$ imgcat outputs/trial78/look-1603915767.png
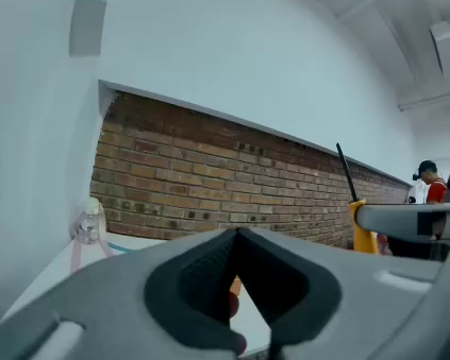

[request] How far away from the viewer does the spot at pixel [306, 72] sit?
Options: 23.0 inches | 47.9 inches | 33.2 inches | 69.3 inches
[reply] 33.2 inches
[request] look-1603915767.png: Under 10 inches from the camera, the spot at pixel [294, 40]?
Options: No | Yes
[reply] No
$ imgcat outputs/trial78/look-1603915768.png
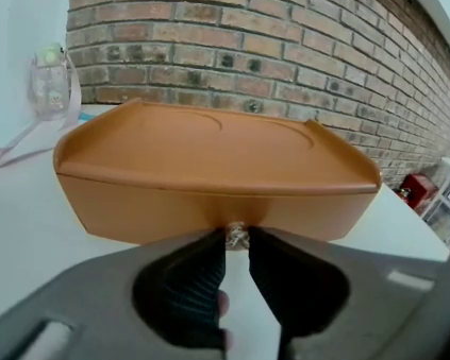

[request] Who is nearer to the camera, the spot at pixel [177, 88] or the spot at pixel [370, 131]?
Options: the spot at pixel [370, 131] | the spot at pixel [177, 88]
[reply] the spot at pixel [177, 88]
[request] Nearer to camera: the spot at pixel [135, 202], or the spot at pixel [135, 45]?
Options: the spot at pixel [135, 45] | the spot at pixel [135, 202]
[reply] the spot at pixel [135, 202]
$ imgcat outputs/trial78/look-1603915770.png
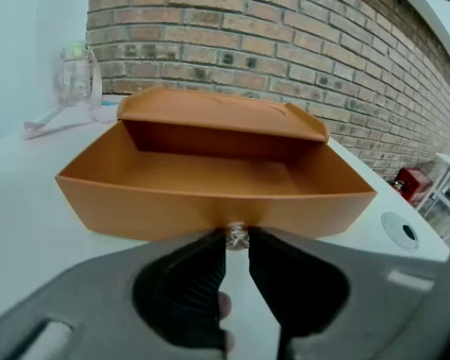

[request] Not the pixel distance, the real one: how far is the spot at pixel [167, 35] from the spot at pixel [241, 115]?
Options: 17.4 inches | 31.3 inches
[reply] 17.4 inches
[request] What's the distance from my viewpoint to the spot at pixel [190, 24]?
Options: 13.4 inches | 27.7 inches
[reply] 13.4 inches
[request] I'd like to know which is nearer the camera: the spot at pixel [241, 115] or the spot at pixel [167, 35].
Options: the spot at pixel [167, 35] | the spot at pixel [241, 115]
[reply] the spot at pixel [241, 115]
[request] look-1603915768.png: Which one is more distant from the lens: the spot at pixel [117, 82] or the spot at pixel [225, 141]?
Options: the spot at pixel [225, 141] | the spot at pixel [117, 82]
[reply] the spot at pixel [117, 82]
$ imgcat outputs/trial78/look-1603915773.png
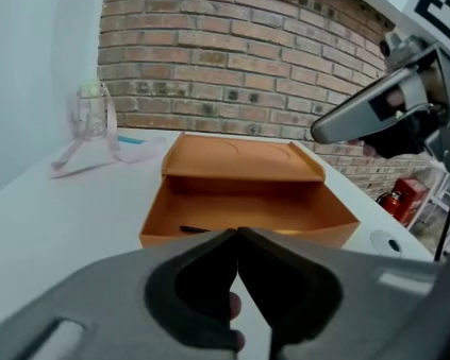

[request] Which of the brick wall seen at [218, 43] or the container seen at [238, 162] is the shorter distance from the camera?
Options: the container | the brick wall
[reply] the container
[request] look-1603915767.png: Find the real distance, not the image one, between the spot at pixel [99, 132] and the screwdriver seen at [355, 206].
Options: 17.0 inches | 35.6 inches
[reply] 35.6 inches
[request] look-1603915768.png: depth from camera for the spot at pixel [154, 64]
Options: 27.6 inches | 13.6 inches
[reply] 13.6 inches
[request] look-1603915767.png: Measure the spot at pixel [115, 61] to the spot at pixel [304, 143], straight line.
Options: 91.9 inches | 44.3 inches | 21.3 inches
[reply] 44.3 inches
